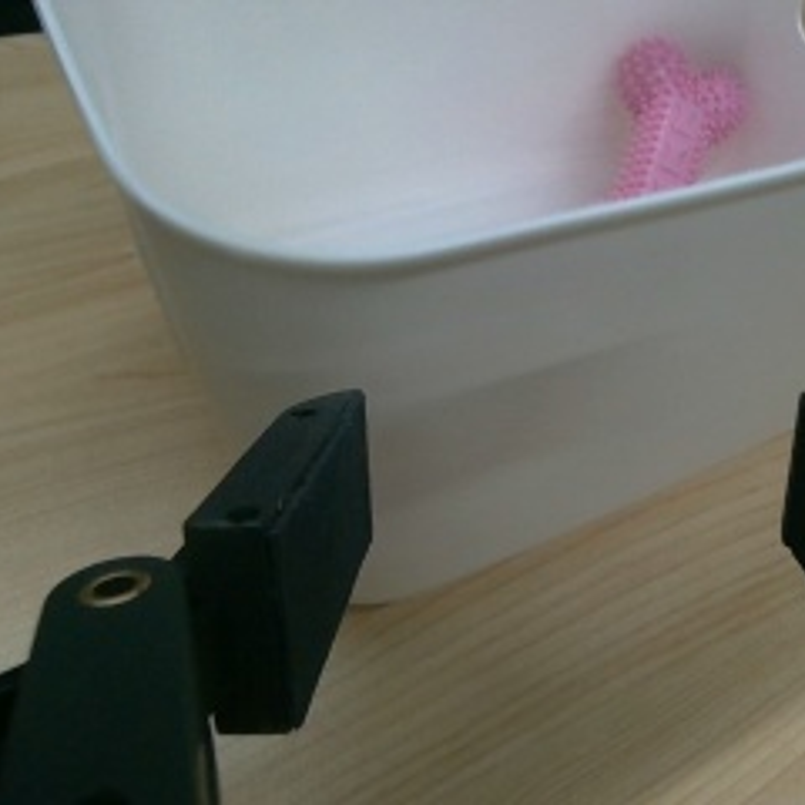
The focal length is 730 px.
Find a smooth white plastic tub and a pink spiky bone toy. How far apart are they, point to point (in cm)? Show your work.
Smooth white plastic tub: at (360, 145), depth ~ 28.8 cm
Pink spiky bone toy: at (685, 105), depth ~ 30.3 cm
Gap in the image plane ~ 13.5 cm
Depth gap = 30.3 - 28.8 = 1.5 cm
Total distance = sqrt(gap in the image plane**2 + depth gap**2) = sqrt(13.5**2 + 1.5**2) = 13.6 cm
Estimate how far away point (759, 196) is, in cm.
12.6
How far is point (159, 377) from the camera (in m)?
0.255
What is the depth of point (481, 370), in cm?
12.7
